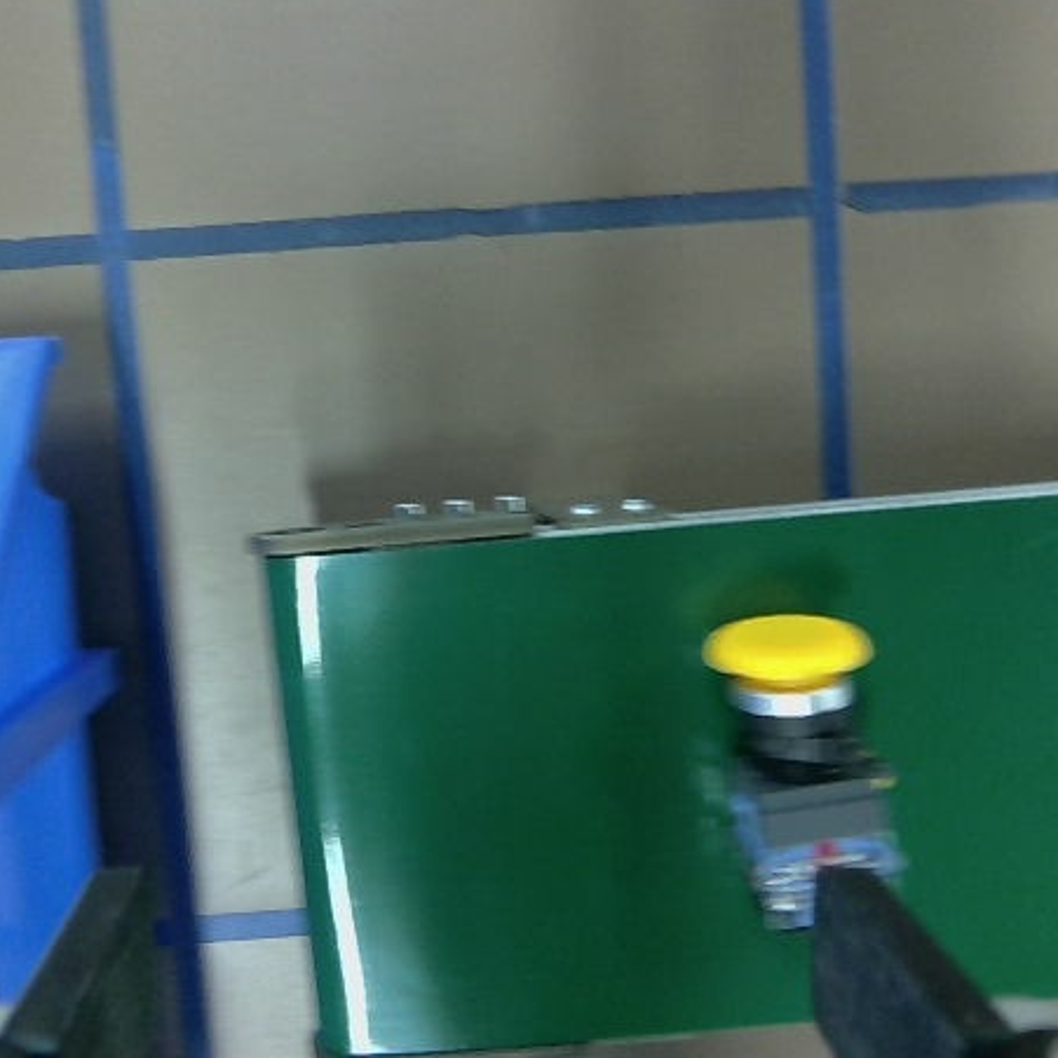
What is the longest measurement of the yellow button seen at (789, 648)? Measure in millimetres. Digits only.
44
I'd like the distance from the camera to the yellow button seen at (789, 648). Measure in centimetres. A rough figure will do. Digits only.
29
